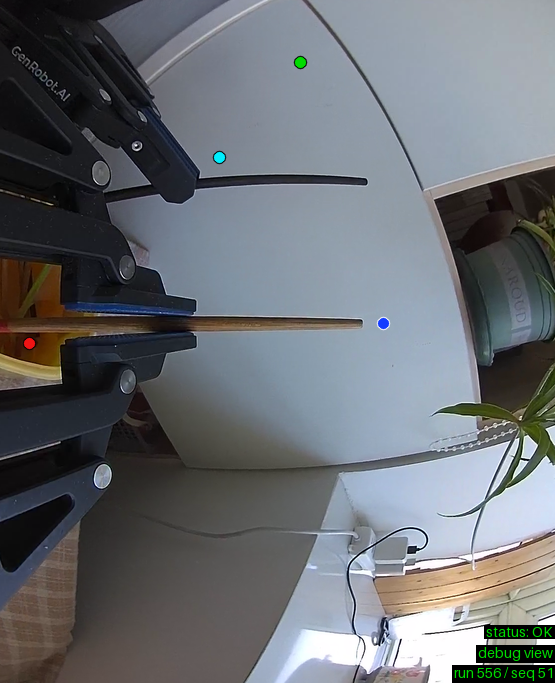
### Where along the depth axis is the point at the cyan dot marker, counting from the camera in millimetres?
310 mm

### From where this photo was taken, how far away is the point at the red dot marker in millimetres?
232 mm

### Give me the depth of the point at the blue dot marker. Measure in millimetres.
318 mm

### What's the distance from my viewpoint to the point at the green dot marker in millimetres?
231 mm

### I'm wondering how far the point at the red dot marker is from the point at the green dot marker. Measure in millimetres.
416 mm

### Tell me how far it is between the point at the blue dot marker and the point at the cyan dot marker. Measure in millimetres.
271 mm

